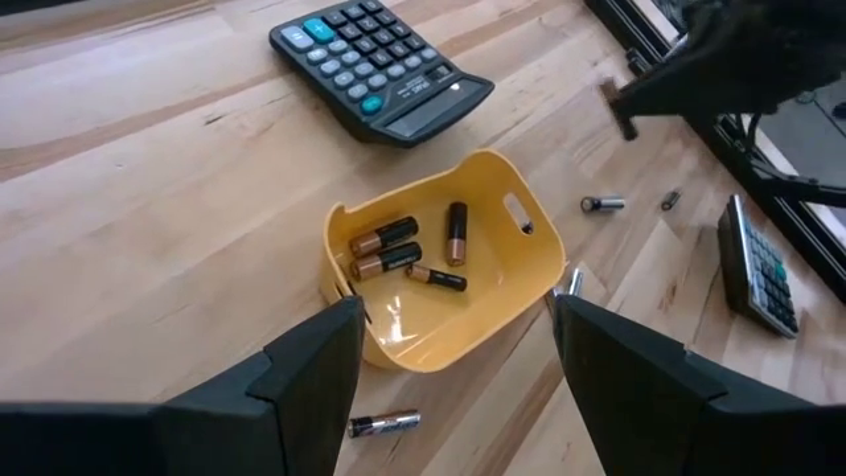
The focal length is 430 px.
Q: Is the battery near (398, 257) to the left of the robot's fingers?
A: Yes
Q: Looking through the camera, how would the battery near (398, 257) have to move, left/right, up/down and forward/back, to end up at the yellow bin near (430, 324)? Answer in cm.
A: 2.1 centimetres right; 4.6 centimetres down; 0.5 centimetres forward
